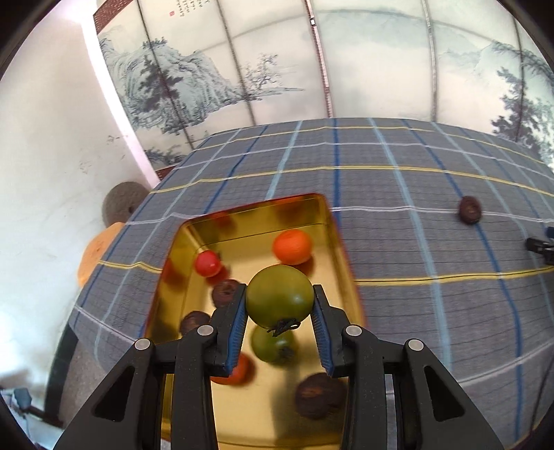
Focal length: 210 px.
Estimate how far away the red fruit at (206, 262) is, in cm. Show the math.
True size ≈ 3.1 cm
Edges: (200, 252), (214, 276)
Apparent size = sqrt((214 - 200)^2 + (276 - 252)^2) = 28 px
Depth = focal length * true size / apparent size = 210 * 3.1 / 28 = 23.2 cm
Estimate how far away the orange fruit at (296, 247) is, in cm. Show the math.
True size ≈ 4.1 cm
Edges: (271, 247), (312, 247)
Apparent size = 312 - 271 = 41 px
Depth = focal length * true size / apparent size = 210 * 4.1 / 41 = 21.0 cm
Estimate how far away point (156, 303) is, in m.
0.172
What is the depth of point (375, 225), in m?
0.239
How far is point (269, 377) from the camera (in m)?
0.150
